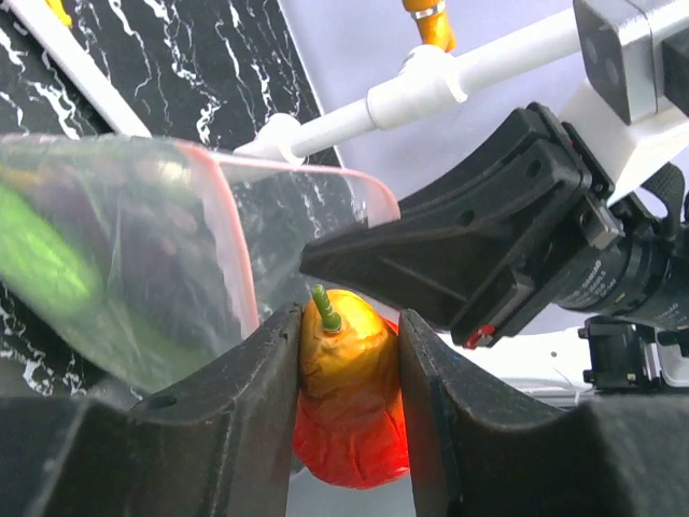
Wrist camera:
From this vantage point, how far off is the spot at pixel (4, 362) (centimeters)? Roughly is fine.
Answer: 36 cm.
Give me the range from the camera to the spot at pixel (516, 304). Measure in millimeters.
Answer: Approximately 203 mm.
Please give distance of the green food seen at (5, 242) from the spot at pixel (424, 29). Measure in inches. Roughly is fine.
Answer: ~13 in
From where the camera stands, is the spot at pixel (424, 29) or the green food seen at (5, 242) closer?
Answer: The green food seen at (5, 242) is closer to the camera.
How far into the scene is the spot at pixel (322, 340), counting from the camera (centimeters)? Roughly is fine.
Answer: About 13 cm from the camera.
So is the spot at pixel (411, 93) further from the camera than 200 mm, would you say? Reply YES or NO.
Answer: YES
